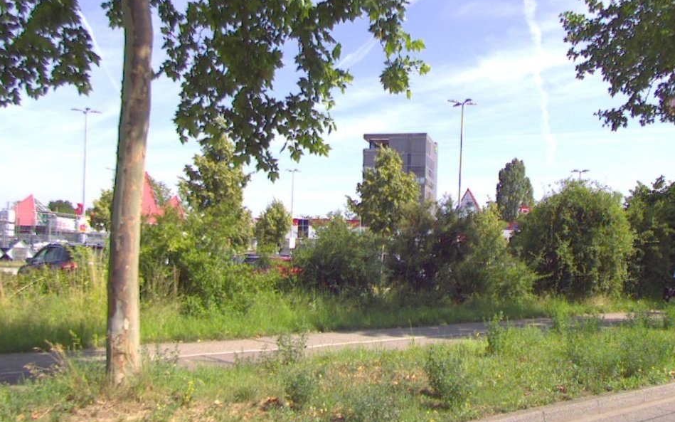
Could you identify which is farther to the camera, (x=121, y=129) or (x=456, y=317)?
(x=456, y=317)

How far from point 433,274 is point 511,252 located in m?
6.06

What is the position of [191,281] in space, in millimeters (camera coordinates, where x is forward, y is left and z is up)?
(14943, 3073, -1449)

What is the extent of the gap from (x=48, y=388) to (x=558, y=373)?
5.72 metres

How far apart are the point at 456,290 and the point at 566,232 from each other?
459 cm

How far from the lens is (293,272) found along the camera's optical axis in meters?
16.7

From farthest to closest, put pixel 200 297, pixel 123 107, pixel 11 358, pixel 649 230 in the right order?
1. pixel 649 230
2. pixel 200 297
3. pixel 11 358
4. pixel 123 107

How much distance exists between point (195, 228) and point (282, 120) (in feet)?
23.1

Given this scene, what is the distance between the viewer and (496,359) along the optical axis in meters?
8.78

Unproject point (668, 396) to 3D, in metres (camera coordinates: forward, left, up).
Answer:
(8.20, -3.94, -2.12)

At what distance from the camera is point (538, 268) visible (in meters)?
23.3

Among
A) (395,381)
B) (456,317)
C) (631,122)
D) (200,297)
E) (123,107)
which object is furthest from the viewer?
(456,317)

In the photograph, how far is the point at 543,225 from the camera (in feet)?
76.0

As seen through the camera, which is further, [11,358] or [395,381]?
[11,358]

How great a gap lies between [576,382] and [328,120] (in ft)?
13.0

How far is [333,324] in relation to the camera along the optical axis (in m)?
15.4

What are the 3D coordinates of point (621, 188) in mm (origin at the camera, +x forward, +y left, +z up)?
(25953, -10460, 773)

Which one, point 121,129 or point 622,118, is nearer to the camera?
point 121,129

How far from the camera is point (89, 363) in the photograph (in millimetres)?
6416

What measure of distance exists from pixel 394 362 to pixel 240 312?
6.79 meters

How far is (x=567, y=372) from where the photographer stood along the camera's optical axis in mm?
8520

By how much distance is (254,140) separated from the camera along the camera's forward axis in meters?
8.84

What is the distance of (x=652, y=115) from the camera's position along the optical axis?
698 inches
